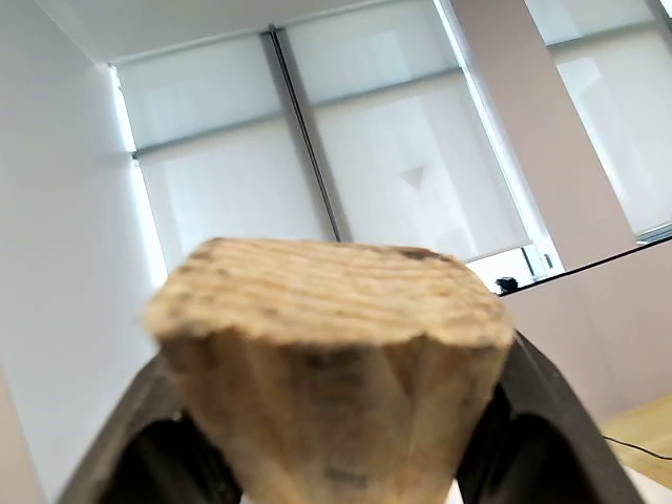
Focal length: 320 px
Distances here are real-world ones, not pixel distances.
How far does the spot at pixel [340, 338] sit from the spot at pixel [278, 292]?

0.5 inches

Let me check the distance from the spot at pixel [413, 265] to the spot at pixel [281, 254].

1.0 inches

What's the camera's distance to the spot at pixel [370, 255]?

2.5 inches

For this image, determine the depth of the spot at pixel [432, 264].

2.4 inches

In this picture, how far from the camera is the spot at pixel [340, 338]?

1.9 inches

